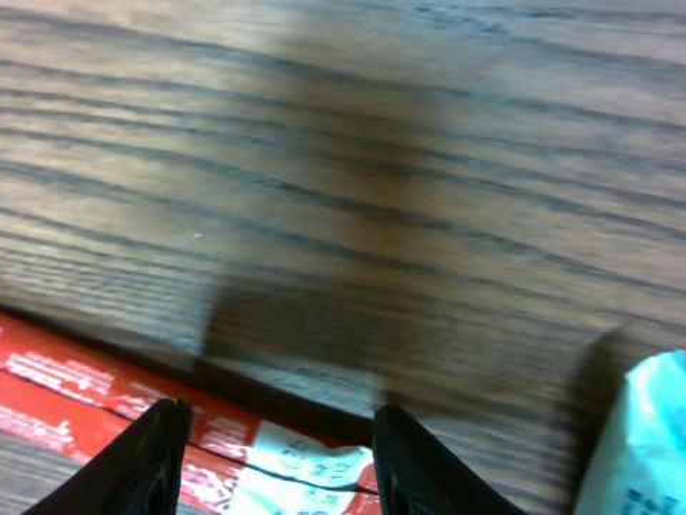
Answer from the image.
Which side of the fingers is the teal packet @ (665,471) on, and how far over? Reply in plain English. The side offset from the fingertips to the teal packet @ (665,471) works out to 60 mm to the right.
